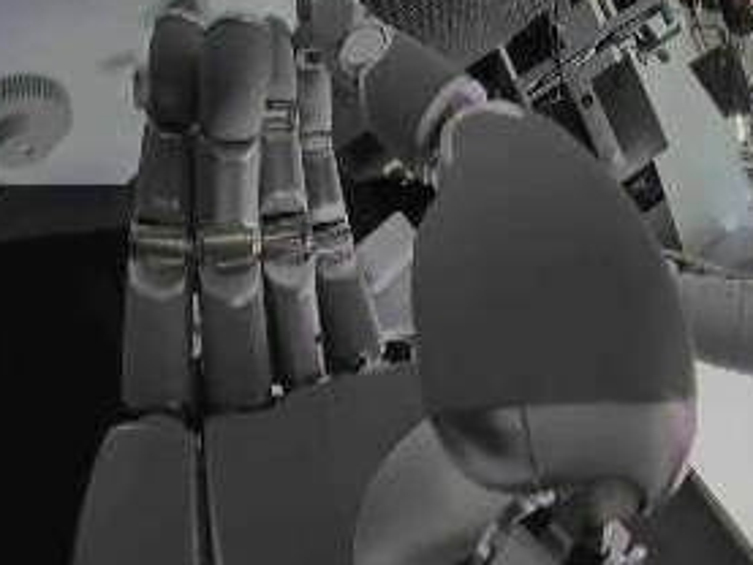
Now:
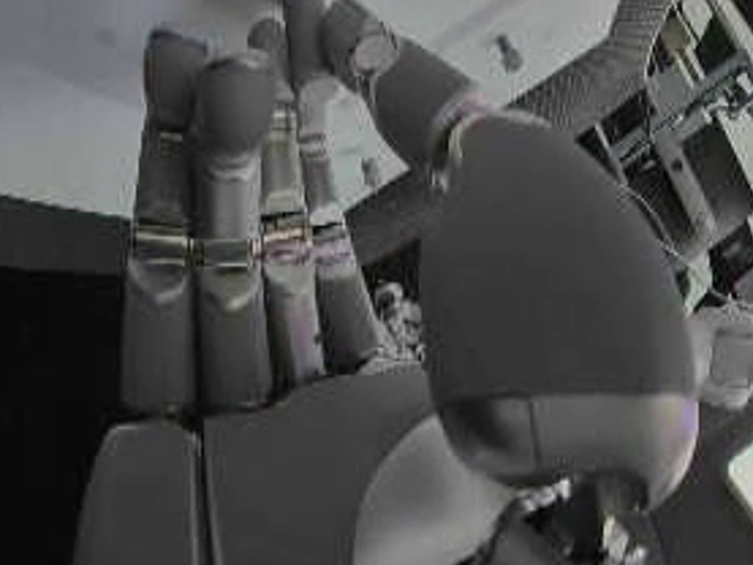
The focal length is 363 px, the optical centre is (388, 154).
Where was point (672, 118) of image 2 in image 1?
[582, 53]
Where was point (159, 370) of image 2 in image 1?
on the gripper
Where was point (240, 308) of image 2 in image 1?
moved
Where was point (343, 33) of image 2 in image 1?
moved
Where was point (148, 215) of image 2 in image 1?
on the gripper
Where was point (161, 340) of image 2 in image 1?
on the gripper
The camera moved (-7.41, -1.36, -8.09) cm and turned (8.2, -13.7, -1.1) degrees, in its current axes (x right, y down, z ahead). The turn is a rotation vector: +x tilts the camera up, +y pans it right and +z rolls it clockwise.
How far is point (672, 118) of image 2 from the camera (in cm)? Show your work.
Same point in image 1: (582, 53)
Lens distortion: too large to triangulate
Depth: about 105.6 cm
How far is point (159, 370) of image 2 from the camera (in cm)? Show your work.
Same point in image 1: it moves with the camera, so can't triangulate
Depth: about 6.8 cm
